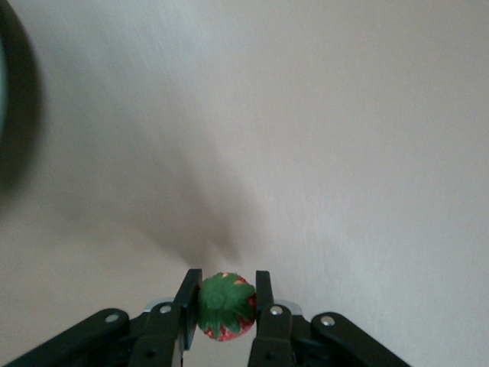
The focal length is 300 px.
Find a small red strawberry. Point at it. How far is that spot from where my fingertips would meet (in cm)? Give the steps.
Where the fingertips would meet: pixel (228, 298), depth ≈ 16.4 cm
Small red strawberry: pixel (226, 307), depth ≈ 12.9 cm
Forward = object depth − fingertip depth = 12.9 − 16.4 = -3.5 cm
Right of the fingertips ≈ 0.1 cm
Down from the fingertips ≈ -0.9 cm
Distance = √(forward² + right² + down²) = √((-3.5)² + 0.1² + (-0.9)²) = 3.6 cm
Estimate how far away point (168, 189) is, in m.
0.182
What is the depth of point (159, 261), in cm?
18.7
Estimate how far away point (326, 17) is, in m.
0.178
